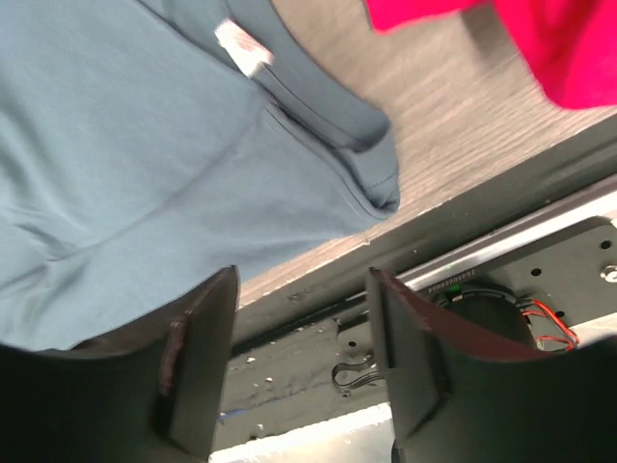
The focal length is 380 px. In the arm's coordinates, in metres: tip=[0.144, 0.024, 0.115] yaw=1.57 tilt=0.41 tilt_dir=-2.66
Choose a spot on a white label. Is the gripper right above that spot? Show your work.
White label: at (240, 47)
Where the gripper would land: (338, 183)
Gap right in the image ≈ -0.057 m
Gap up in the image ≈ 0.076 m
Image right, in the arm's axes = (cos(yaw), sin(yaw)) = (cos(1.57), sin(1.57)) = (0.001, 1.000)
Image up, in the arm's axes = (-sin(yaw), cos(yaw)) = (-1.000, 0.001)
Move = gap right · image right + gap up · image up = -0.057 · (0.001, 1.000) + 0.076 · (-1.000, 0.001) = (-0.076, -0.057) m
Goal = tip + move = (0.144, 0.024) + (-0.076, -0.057) = (0.068, -0.033) m
Length of the move = √((-0.076)² + (-0.057)²) = 0.095 m
Lined up (within 0.02 m)? 0.095 ≥ 0.02, so no
